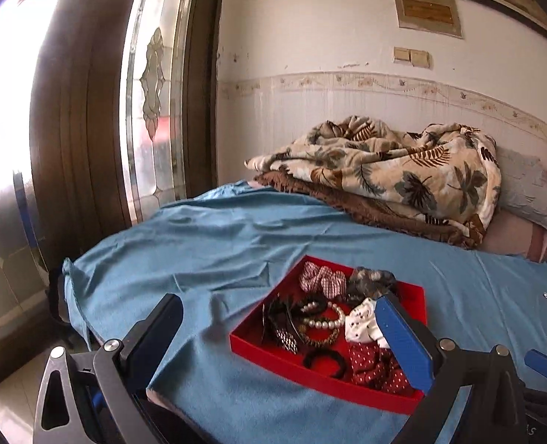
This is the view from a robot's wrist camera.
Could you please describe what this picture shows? A red tray holding bracelets, scrunchies and other small accessories sits on a blue-covered bed, with a bunched-up leaf-patterned quilt behind it.
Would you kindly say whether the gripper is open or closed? The gripper is open.
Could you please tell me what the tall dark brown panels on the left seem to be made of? They seem to be made of wood.
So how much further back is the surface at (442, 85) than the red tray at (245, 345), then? 16.7 inches
